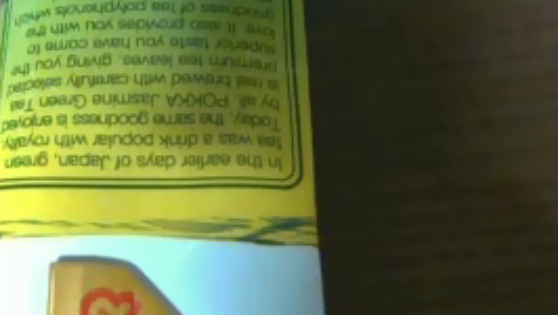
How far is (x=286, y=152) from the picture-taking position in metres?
0.07

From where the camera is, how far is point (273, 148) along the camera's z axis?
0.07 metres

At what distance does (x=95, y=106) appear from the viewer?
0.229 ft

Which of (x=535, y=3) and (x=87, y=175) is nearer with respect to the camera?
(x=87, y=175)

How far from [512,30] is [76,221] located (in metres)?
0.11

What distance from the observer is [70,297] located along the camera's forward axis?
0.06 m

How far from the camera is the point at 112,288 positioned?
0.212ft

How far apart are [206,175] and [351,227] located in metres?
0.06

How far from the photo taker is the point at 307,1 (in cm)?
14.3

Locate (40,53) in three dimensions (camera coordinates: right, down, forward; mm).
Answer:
(-26, -11, 71)

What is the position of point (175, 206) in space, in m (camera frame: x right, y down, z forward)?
(-0.011, 0.005, 0.068)

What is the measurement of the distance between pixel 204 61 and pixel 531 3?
0.10m

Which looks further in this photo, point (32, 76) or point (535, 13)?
point (535, 13)

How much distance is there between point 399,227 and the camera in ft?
0.42

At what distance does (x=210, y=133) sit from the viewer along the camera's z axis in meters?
0.07

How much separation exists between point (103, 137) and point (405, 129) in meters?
0.08

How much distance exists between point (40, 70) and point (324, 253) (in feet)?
0.22

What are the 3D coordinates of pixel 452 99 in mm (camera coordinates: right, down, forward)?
(32, -11, 137)

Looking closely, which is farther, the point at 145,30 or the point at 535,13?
the point at 535,13

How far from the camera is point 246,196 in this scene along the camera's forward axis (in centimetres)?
7.0
